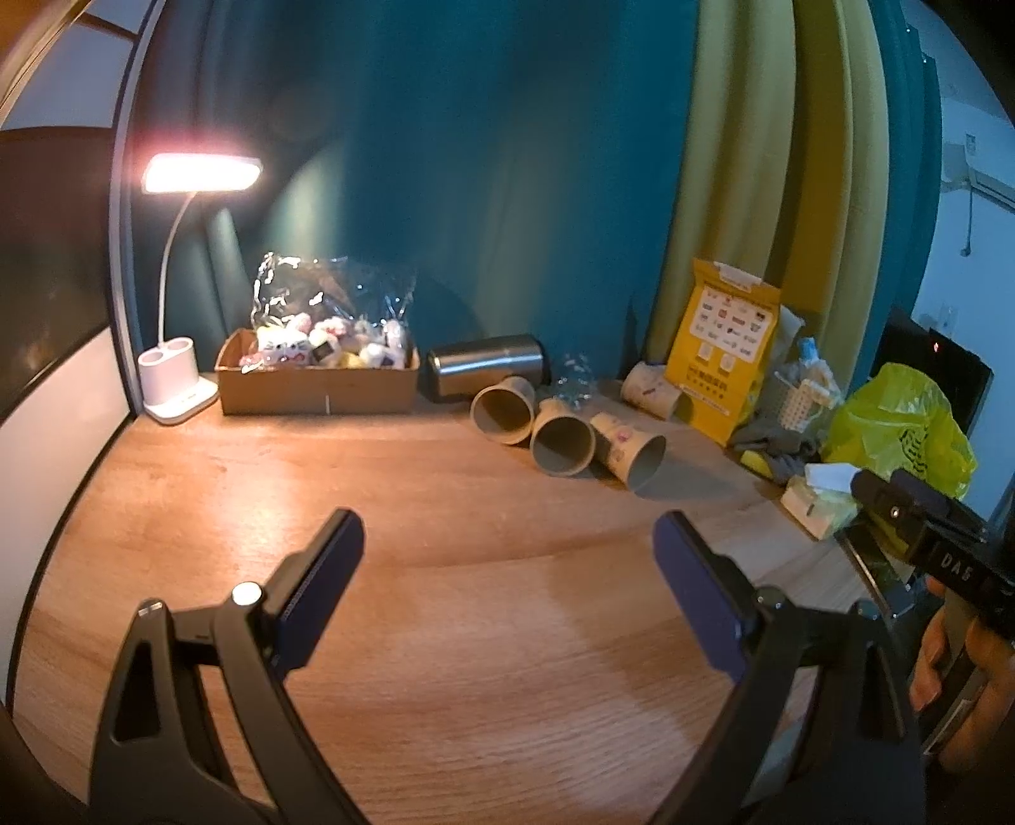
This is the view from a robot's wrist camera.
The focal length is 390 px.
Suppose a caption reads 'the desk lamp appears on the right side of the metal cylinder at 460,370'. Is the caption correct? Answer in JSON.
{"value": "no"}
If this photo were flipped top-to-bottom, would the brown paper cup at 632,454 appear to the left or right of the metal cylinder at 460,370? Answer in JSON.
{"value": "right"}
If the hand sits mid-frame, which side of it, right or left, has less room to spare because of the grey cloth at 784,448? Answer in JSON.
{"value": "right"}
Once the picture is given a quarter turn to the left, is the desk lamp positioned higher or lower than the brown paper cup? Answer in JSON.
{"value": "lower"}
